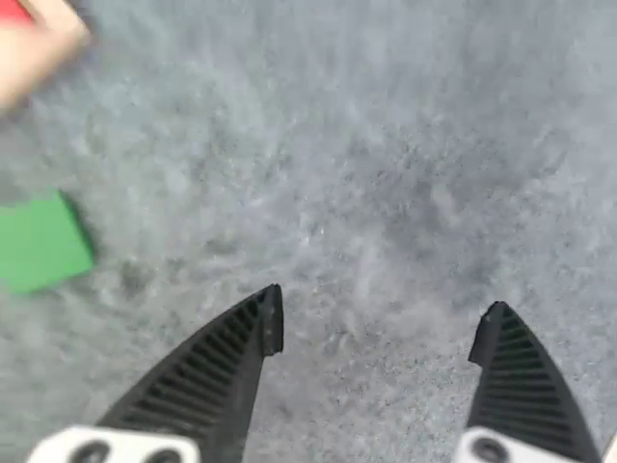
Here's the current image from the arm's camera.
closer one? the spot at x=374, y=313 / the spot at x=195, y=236 The spot at x=195, y=236
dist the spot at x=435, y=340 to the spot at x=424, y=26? 171mm
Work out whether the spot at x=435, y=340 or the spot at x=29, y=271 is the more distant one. The spot at x=435, y=340
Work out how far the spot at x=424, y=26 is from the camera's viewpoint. 213mm
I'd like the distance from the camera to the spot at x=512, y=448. 73mm
